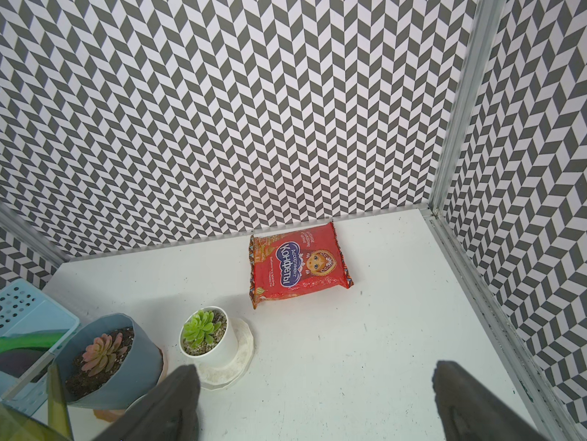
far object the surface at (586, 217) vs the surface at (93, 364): The surface at (93, 364).
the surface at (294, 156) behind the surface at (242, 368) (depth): 5.6 inches.
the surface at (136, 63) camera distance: 18.5 inches.
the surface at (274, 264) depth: 23.2 inches.
